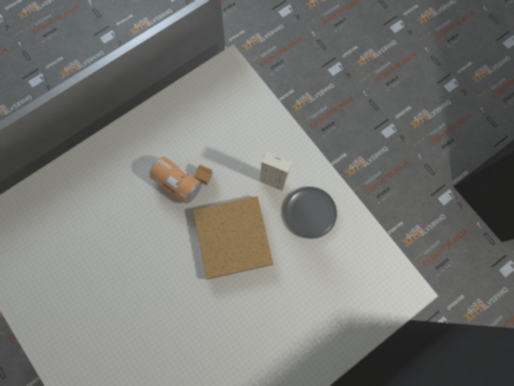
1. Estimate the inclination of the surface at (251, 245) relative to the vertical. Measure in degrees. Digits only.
90
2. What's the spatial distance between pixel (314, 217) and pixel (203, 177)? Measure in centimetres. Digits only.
30
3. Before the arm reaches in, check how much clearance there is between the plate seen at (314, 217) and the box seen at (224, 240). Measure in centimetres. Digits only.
6
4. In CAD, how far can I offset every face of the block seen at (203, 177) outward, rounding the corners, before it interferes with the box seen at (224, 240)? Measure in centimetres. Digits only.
6
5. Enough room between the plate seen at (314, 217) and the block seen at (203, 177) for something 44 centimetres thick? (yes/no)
no
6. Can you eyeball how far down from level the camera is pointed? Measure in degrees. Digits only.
76
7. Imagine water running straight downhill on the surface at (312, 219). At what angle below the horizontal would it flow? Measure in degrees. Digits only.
0
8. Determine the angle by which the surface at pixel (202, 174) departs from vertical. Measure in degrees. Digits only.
89
